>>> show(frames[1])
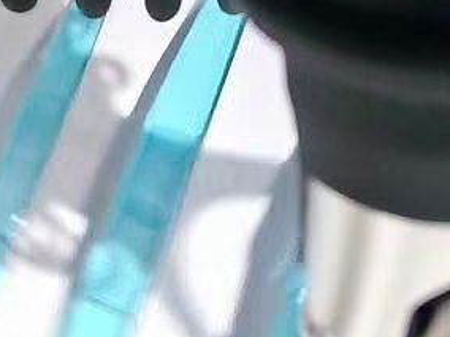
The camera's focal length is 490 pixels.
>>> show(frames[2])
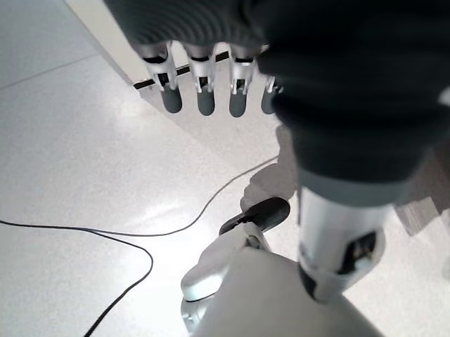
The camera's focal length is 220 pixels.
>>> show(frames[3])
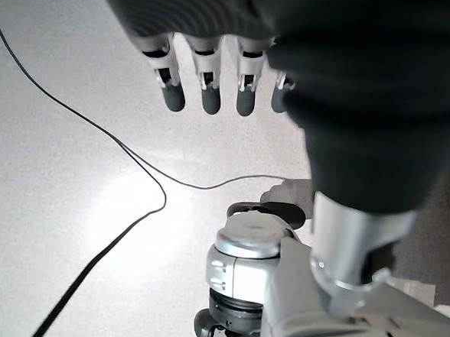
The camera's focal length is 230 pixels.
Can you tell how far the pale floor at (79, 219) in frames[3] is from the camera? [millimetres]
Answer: Roughly 616 millimeters.
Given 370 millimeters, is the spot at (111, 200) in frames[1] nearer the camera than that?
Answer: Yep.
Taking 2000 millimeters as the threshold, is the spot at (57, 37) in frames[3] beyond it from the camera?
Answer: Nope.
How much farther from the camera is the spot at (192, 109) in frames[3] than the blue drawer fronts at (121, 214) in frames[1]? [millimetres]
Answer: 408 millimeters.
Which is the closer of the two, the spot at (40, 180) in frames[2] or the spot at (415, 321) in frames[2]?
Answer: The spot at (415, 321) in frames[2].
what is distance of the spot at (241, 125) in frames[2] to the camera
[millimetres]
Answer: Roughly 613 millimeters.
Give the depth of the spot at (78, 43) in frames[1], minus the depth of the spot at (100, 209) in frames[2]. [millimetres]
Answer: -299 millimeters.
